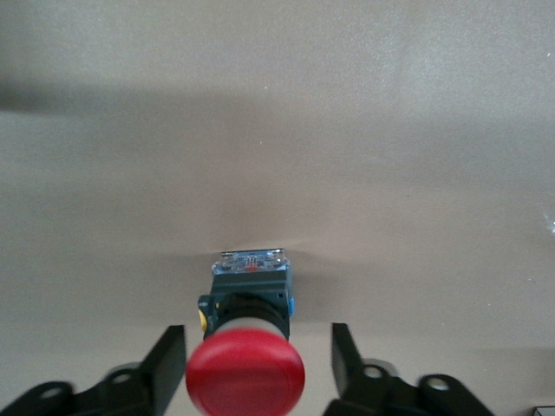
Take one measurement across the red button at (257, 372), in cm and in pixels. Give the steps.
Physical size ~ 3.8 cm
Endpoints: (186, 372), (303, 372)
Size in pixels = 303 - 186 = 117 px
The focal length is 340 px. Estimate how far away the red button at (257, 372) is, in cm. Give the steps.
Distance from the camera = focal length * physical size / size in pixels = 340 * 3.8 / 117 = 11.0 cm
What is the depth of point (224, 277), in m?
0.145
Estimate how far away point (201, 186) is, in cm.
16.2
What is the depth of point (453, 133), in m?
0.159
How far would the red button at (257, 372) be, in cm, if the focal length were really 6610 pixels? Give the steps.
Distance from the camera = focal length * physical size / size in pixels = 6610 * 3.8 / 117 = 214.7 cm
